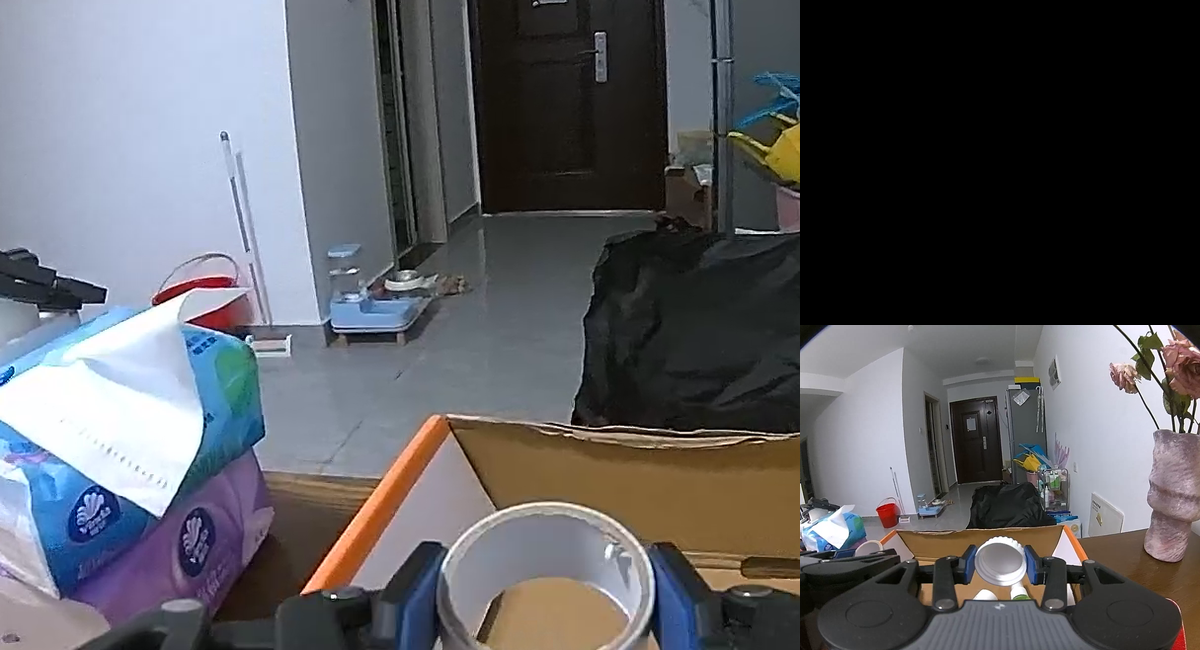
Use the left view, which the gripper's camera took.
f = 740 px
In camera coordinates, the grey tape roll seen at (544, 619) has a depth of 11.1 inches.
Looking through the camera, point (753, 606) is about 3.6 inches away.
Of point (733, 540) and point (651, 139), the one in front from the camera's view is point (733, 540).
